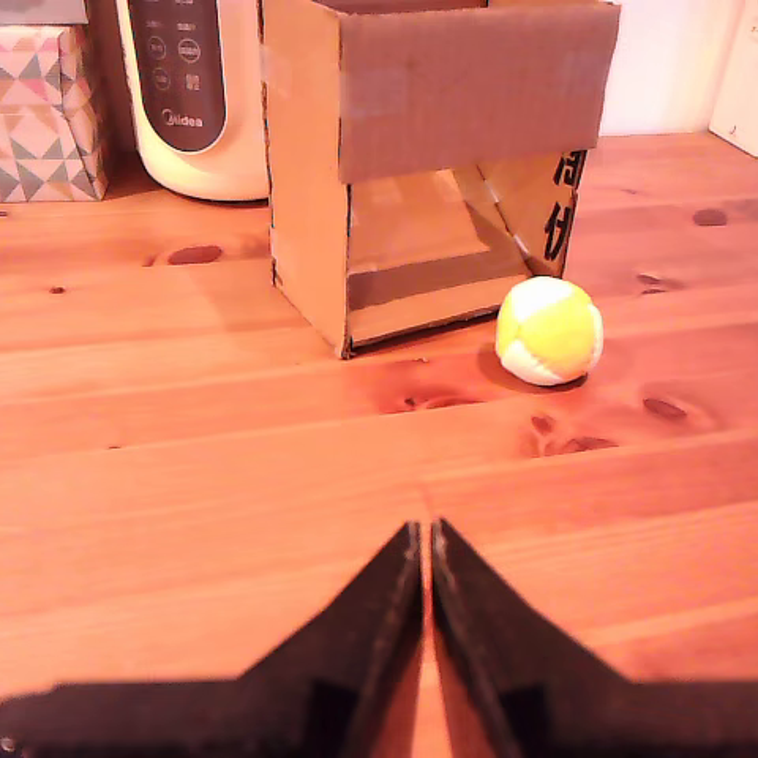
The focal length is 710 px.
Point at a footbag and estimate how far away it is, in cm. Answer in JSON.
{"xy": [551, 332], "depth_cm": 36.6}
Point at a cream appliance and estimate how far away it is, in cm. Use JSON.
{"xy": [195, 95], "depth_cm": 50.1}
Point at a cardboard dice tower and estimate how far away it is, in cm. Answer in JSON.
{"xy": [431, 150], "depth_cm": 36.2}
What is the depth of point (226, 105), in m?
0.51
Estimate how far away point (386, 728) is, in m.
0.08
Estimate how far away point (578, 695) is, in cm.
5.4
